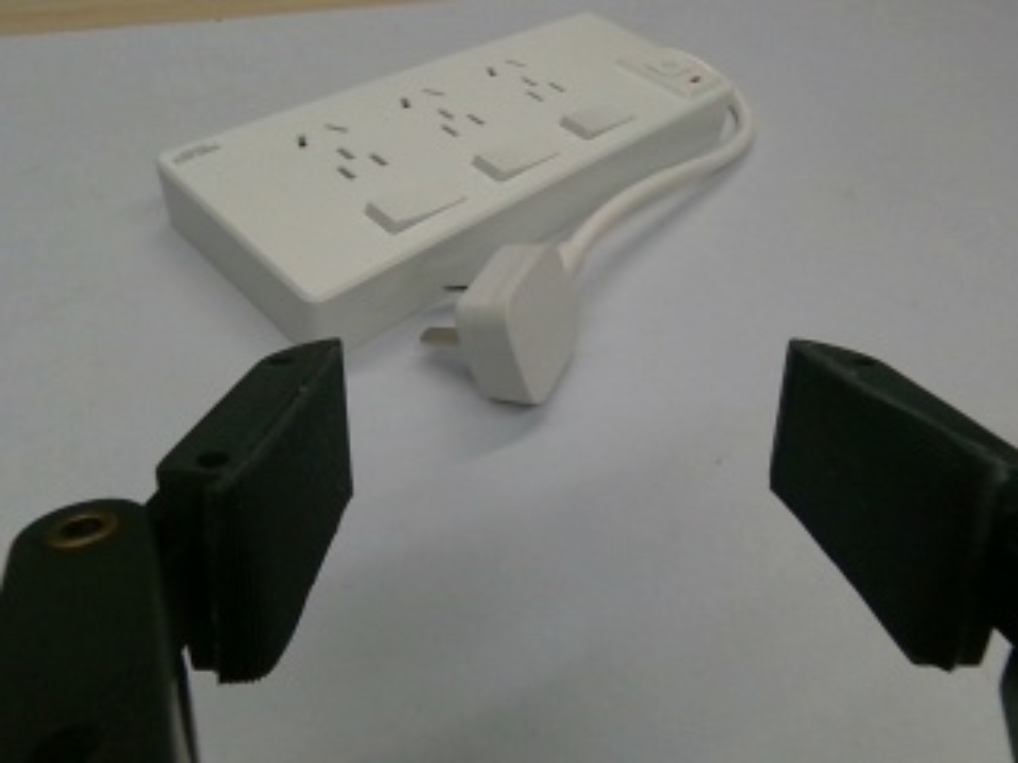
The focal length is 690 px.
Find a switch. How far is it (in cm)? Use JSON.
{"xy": [408, 208], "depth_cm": 20.6}
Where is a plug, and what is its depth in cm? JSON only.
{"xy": [516, 332], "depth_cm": 17.5}
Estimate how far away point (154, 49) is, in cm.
30.5
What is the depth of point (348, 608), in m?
0.15
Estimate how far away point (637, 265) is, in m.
0.24
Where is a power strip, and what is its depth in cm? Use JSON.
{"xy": [348, 201], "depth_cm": 20.9}
